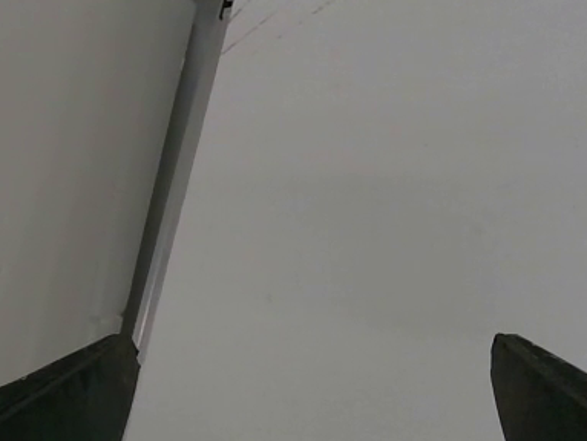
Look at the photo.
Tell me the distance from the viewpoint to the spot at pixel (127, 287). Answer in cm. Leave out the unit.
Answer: 58.0
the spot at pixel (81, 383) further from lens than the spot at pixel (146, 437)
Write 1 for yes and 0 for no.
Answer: 0
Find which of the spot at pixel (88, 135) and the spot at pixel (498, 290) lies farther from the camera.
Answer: spot at pixel (88, 135)
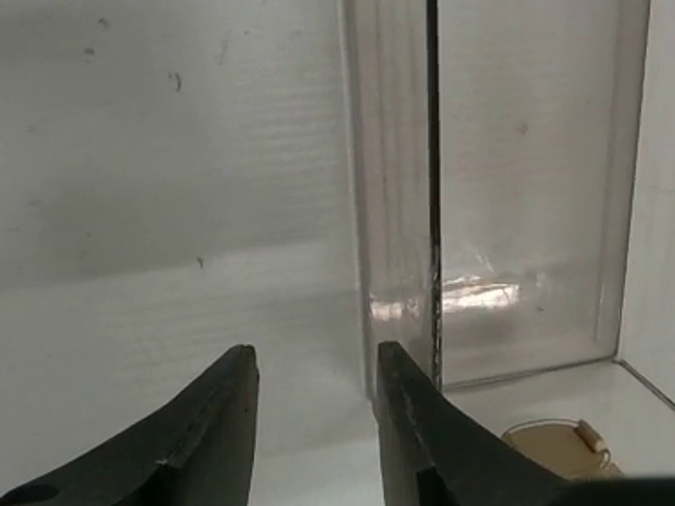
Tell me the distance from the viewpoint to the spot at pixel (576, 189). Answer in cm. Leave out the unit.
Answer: 18.8
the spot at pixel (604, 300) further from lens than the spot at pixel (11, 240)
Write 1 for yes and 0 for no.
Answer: 1
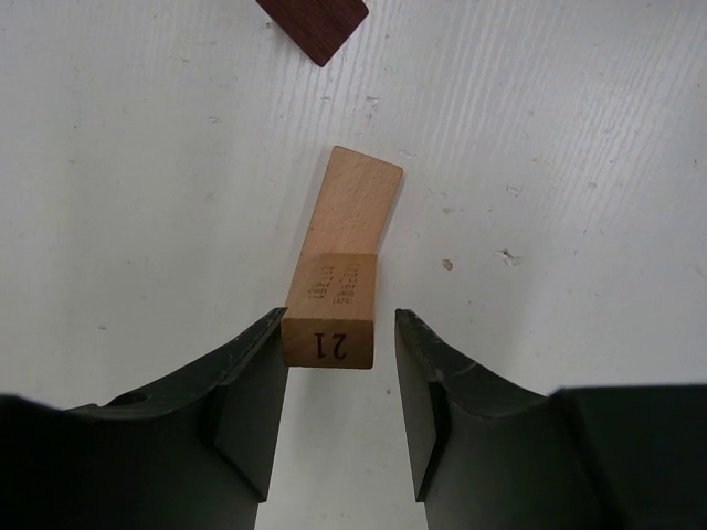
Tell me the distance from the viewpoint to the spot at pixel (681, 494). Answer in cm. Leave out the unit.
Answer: 2.9
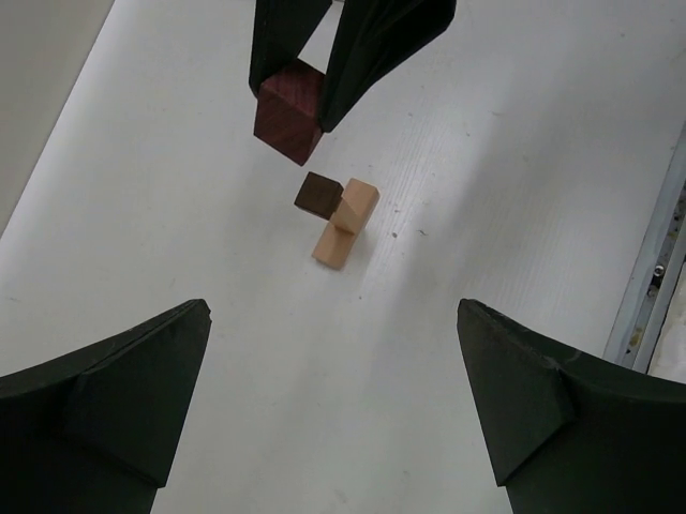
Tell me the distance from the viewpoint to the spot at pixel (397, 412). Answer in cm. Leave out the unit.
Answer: 38.6
